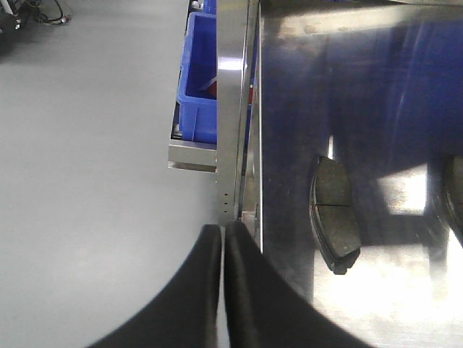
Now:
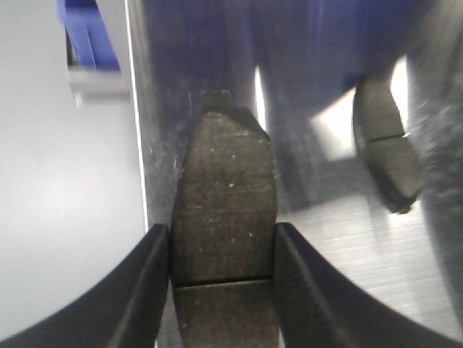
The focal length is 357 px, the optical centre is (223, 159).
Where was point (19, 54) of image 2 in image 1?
[123, 130]
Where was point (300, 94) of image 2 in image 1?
[395, 161]
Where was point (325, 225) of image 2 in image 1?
[417, 266]
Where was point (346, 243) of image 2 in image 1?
[436, 285]
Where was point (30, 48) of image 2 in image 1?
[132, 126]
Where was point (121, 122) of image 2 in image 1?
[196, 198]
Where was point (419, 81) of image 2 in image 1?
out of view
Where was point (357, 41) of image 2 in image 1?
[444, 129]
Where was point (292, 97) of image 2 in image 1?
[388, 162]
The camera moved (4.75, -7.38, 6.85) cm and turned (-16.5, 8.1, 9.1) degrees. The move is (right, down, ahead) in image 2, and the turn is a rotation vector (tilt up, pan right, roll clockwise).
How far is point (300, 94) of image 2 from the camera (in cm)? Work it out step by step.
Same point in image 1: (395, 161)
Lens distortion: small
Without the rotation = (395, 161) rotated by (16.5, -8.1, -9.1) degrees = (333, 35)
Disparity in y = 35 - 94 = -59 px
Pixels from centre = 35 - 159 = -124 px
Depth = (focal length * move down - pixels from centre * move ahead) / disparity = (357 * (-7.38) - (-124) * 6.85) / (-59) = (-2634.66 - (-849.4)) / (-59) = -1785.26 / (-59) = 30.3 cm
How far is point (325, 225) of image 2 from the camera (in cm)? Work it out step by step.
Same point in image 1: (417, 266)
Lens distortion: small
Without the rotation = (417, 266) rotated by (16.5, -8.1, -9.1) degrees = (356, 132)
Disparity in y = 132 - 225 = -93 px
Pixels from centre = 132 - 159 = -27 px
Depth = (focal length * move down - pixels from centre * move ahead) / disparity = (357 * (-7.38) - (-27) * 6.85) / (-93) = (-2634.66 - (-184.95)) / (-93) = -2449.71 / (-93) = 26.3 cm
